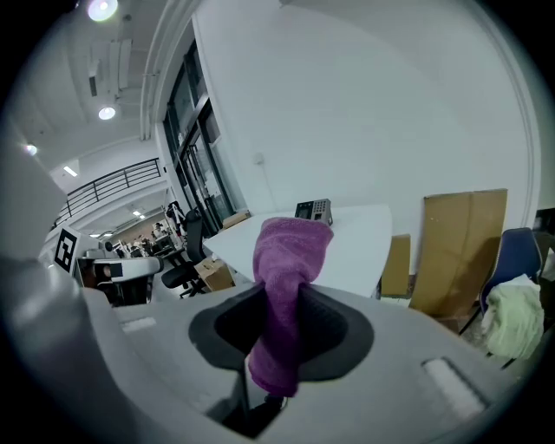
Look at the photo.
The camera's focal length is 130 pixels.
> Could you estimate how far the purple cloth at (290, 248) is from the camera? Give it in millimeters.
approx. 107 millimeters
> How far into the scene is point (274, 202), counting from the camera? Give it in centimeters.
approx. 115.4 centimeters
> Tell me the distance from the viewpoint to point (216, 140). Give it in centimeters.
approx. 185.1 centimeters
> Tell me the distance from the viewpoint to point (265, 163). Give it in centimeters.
approx. 104.1 centimeters
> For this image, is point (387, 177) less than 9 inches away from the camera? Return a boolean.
false
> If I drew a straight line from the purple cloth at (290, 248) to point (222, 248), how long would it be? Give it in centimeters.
approx. 69.4 centimeters
